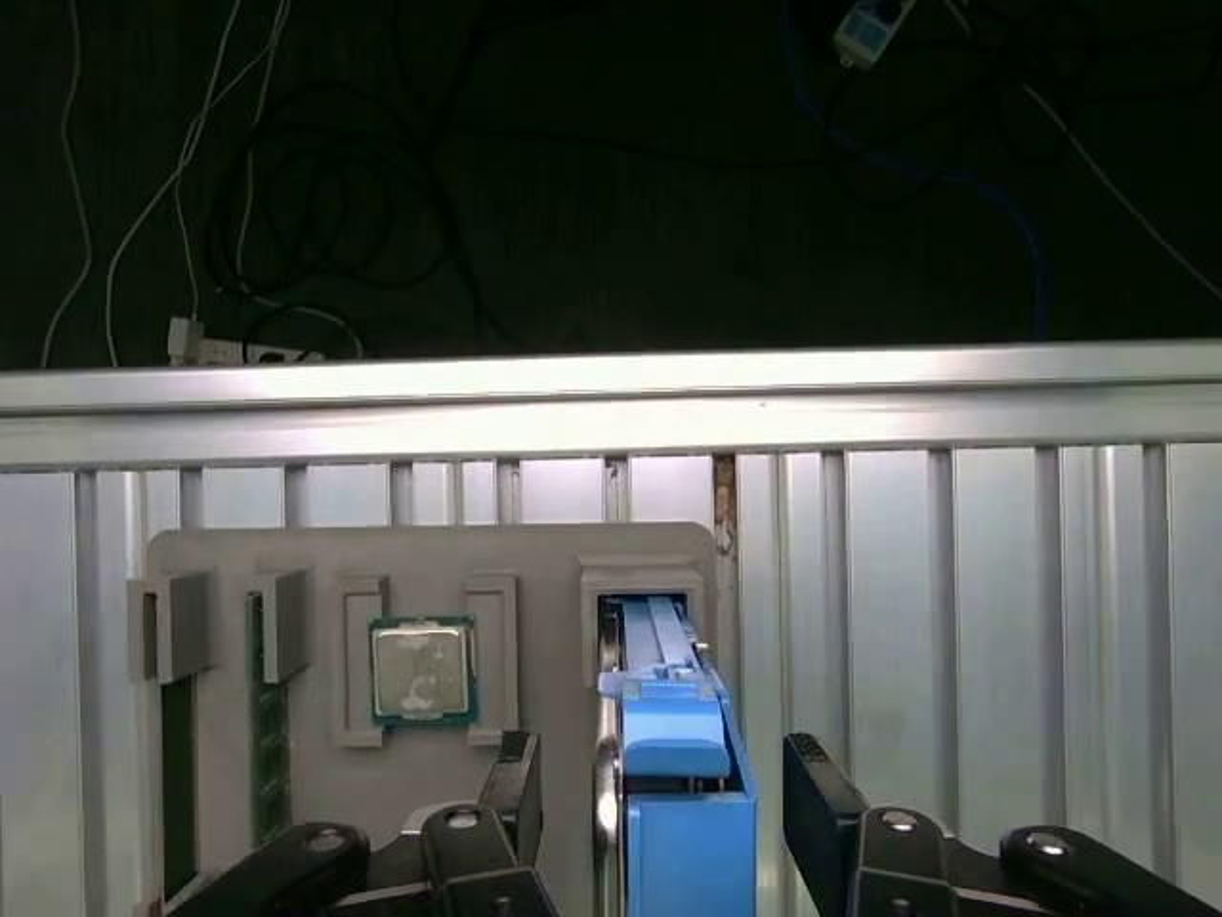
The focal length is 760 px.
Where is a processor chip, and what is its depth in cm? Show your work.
Location: (422, 654)
Edge pixels: (421, 620), (424, 723)
Size in the image = √((424 - 421)² + (723 - 620)²) = 103 px
Actual size ≈ 3.6 cm
Distance from the camera = focal length × actual size / size in the image = 760 × 3.6 / 103 = 26.6 cm
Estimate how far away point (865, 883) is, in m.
0.091
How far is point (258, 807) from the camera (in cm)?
24.9
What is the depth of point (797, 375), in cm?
27.9
